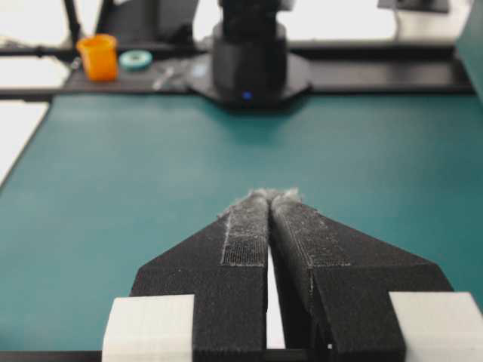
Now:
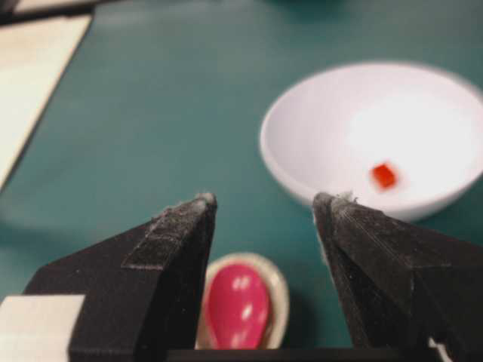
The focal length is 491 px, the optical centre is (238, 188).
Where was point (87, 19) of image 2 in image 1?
[45, 107]
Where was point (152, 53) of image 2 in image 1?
[103, 153]
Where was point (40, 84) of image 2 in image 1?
out of view
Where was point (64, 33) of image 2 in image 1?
[21, 117]
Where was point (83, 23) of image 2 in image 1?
[40, 111]
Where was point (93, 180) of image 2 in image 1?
[38, 277]
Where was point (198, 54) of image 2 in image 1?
[145, 160]
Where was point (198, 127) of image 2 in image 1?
[140, 234]
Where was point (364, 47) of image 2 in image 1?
[289, 175]
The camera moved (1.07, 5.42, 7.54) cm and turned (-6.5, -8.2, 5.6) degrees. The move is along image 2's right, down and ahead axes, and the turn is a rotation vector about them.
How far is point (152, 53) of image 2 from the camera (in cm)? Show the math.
In image 1: (103, 153)
Lens distortion: small
Corrected for the turn = (103, 153) rotated by (6.5, 8.2, -5.6) degrees = (170, 108)
Parallax in y = 108 - 53 = 55 px
Pixels from centre = 108 - 188 = -80 px
Depth = (focal length * move down - pixels from centre * move ahead) / parallax = (491 * 5.42 - (-80) * 7.54) / 55 = (2661.22 - (-603.2)) / 55 = 3264.42 / 55 = 59.4 cm
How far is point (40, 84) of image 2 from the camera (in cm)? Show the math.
In image 1: out of view, so can't triangulate
Depth by eye: about 57.4 cm
